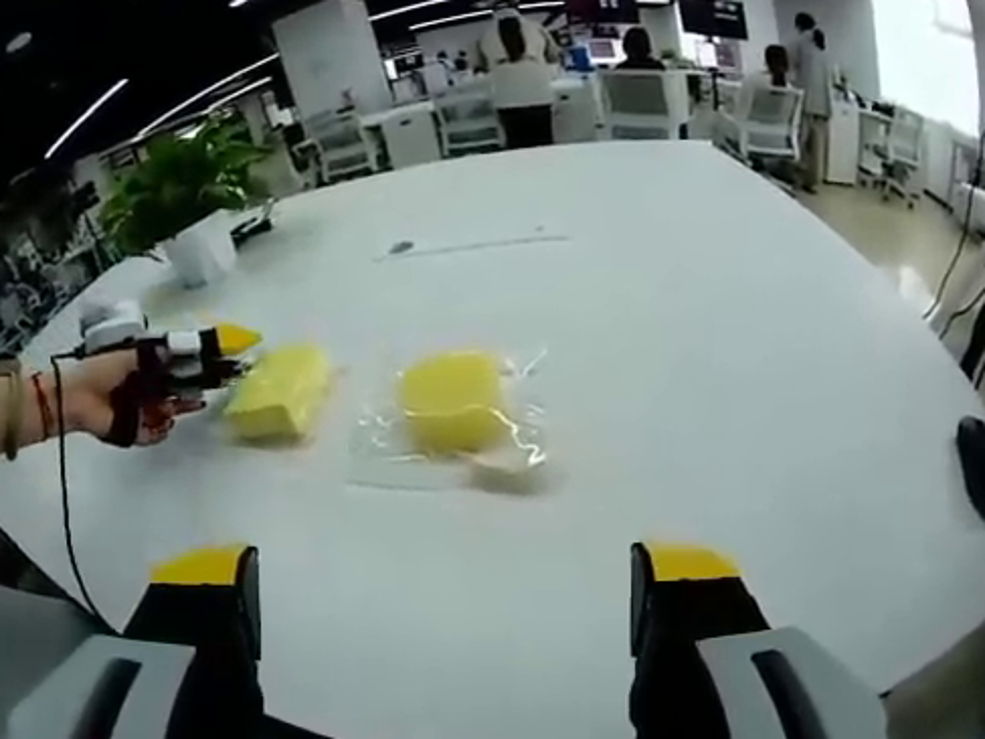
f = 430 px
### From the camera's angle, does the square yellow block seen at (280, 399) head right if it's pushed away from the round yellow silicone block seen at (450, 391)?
no

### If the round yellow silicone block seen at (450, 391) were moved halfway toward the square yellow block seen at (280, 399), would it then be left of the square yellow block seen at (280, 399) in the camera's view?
no

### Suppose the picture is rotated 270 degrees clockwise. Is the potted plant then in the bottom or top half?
bottom

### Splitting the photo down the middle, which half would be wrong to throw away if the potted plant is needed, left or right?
left

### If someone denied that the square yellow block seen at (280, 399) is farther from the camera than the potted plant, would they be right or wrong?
right

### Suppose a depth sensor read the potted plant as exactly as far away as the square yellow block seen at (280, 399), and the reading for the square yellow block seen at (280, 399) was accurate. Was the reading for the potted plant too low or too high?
too low

